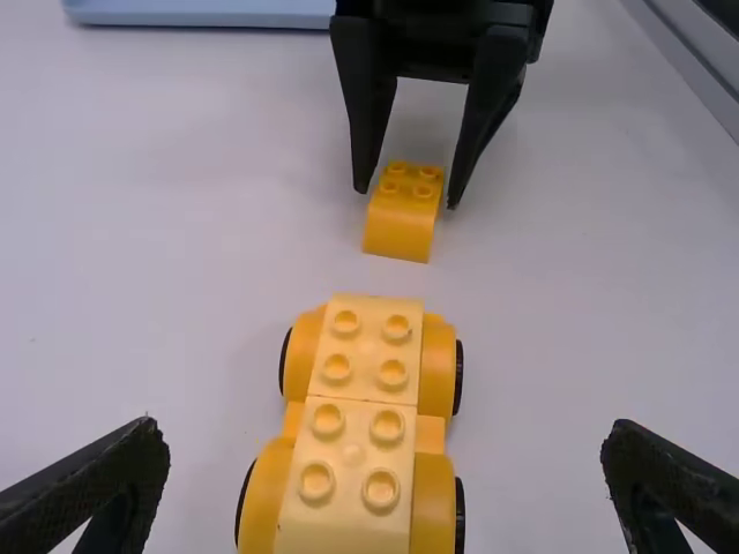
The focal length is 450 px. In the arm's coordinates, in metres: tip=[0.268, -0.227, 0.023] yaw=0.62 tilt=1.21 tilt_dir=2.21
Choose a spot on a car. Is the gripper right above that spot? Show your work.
Car: at (365, 404)
Where the gripper would land: (386, 482)
Offset right in the picture ≈ -0.005 m
Offset up in the picture ≈ 0.022 m
Picture right, in the arm's axes = (cos(yaw), sin(yaw)) = (cos(0.62), sin(0.62)) = (0.814, 0.581)
Picture up, in the arm's axes = (-sin(yaw), cos(yaw)) = (-0.581, 0.814)
Move = offset right · picture right + offset up · picture up = -0.005 · (0.814, 0.581) + 0.022 · (-0.581, 0.814) = (-0.017, 0.015) m
Goal = tip + move = (0.268, -0.227) + (-0.017, 0.015) = (0.251, -0.212) m
Distance to move = √((-0.017)² + 0.015²) = 0.023 m
Lined up (within 0.02 m)? 0.023 ≥ 0.02, so no
